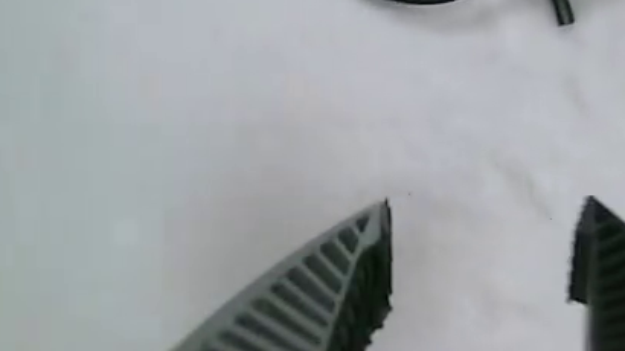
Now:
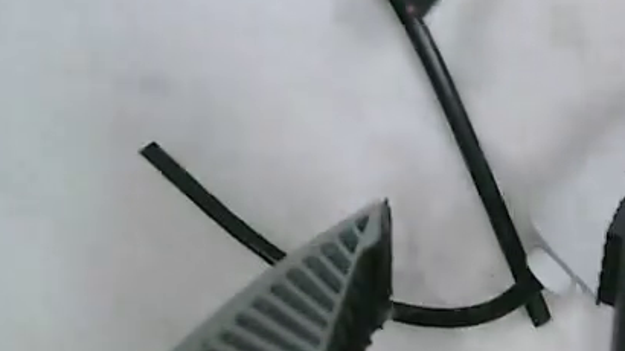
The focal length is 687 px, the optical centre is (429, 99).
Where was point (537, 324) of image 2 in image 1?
[562, 23]
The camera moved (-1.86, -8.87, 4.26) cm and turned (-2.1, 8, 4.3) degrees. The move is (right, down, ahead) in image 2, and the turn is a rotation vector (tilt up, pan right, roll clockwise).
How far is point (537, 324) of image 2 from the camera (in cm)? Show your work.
Same point in image 1: (562, 23)
Lens distortion: small
Corrected for the turn = (562, 23) rotated by (2.1, -8, -4.3) degrees = (458, -7)
Disparity in y = -7 - 324 = -331 px
Pixels from centre = -7 - 99 = -106 px
Depth = (focal length × move down - pixels from centre × move ahead) / disparity = (687 × (-8.87) - (-106) × 4.26) / (-331) = (-6093.69 - (-451.56)) / (-331) = -5642.13 / (-331) = 17.0 cm
